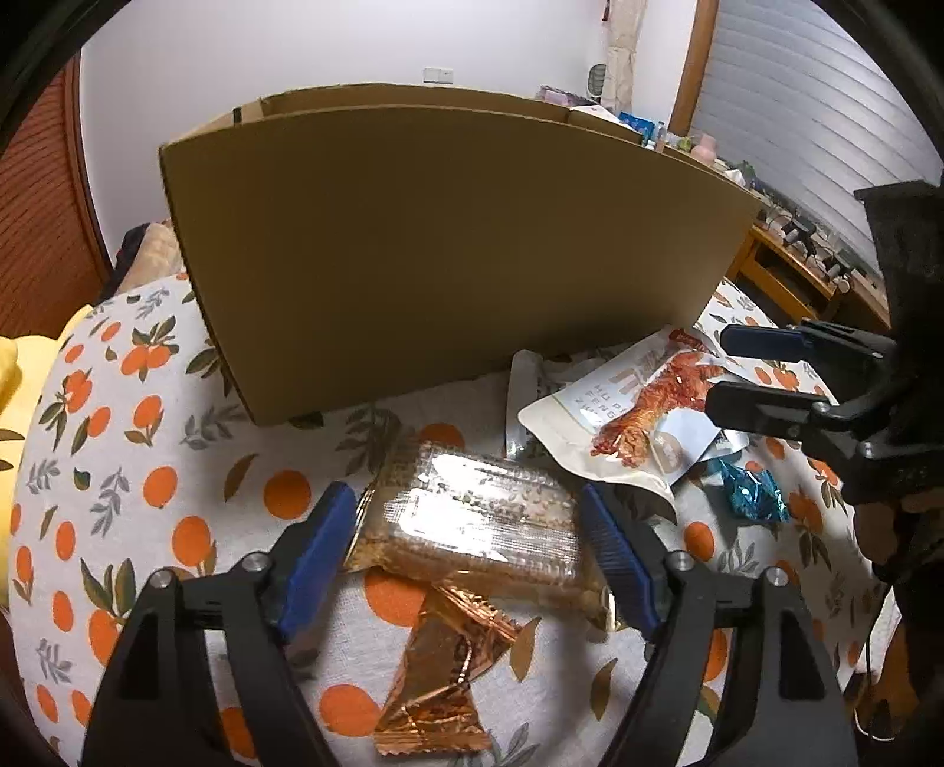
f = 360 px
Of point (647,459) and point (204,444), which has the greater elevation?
point (647,459)
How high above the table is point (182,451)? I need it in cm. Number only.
0.0
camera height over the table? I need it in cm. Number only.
13.0
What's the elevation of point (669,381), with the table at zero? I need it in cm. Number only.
3.0
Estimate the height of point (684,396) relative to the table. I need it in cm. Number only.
2.9
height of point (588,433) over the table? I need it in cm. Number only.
2.8
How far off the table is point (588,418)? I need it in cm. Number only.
2.6
